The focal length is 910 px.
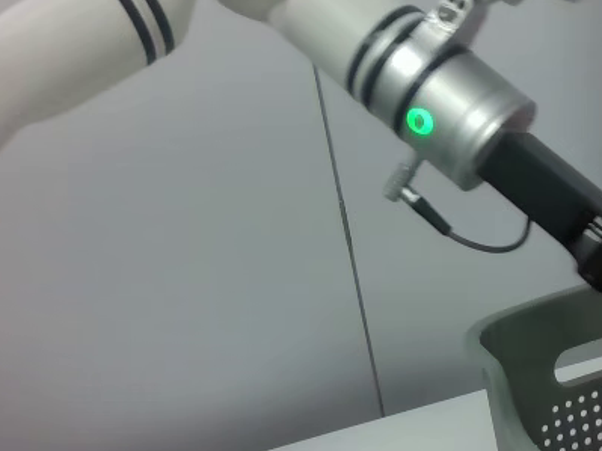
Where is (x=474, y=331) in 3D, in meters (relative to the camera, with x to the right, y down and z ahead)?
(0.104, 0.064, 0.543)

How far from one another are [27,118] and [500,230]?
54.8 cm

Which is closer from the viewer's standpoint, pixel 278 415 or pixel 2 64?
pixel 2 64

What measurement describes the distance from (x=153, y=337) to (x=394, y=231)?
0.248m

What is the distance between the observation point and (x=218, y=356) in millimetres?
879

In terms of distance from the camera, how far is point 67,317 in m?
0.851

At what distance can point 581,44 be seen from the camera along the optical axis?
840mm

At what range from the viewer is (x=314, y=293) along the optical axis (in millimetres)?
876

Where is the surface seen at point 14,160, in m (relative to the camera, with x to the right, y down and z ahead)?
(-0.243, -0.054, 0.806)

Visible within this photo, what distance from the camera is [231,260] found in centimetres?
85.5

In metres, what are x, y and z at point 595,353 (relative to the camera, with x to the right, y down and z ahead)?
(0.308, 0.134, 0.938)

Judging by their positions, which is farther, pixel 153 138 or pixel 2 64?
pixel 153 138

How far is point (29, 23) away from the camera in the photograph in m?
0.443

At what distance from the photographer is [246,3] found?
49.6 centimetres

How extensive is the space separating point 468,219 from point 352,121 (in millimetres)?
153

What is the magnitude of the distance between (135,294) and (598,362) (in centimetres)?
45.2

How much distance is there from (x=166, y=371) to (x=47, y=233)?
0.170 meters

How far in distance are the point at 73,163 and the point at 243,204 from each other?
0.150 m

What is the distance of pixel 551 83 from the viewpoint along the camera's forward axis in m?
0.848

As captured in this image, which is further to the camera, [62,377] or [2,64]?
[62,377]

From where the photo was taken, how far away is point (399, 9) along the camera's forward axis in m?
0.458
